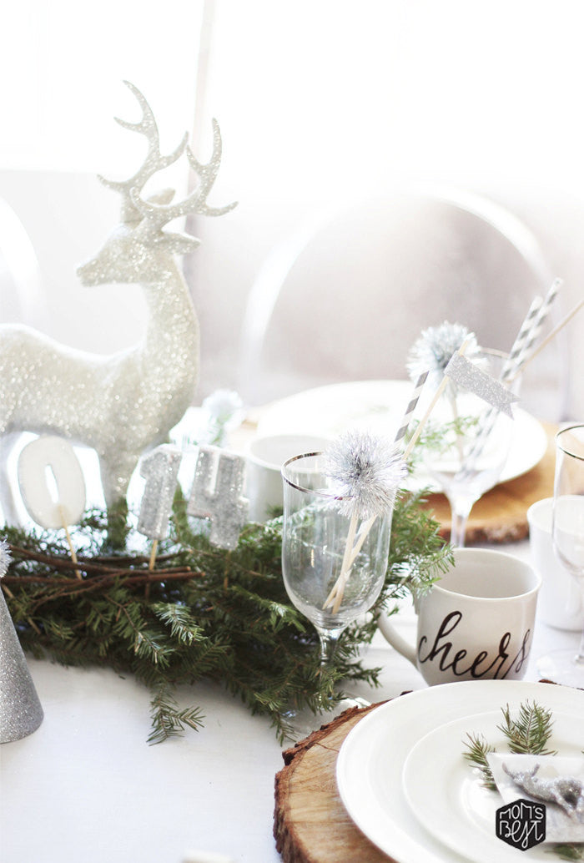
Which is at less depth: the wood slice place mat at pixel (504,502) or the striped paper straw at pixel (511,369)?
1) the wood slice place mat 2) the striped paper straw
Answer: 2
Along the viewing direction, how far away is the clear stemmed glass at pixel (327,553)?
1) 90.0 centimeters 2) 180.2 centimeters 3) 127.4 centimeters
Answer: 1
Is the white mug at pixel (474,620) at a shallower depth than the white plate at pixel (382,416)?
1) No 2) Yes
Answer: 2
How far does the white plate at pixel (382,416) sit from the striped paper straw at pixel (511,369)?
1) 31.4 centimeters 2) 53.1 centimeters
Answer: 1
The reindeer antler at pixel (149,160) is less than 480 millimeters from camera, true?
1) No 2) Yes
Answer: 1
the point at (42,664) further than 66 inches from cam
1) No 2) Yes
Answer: 1
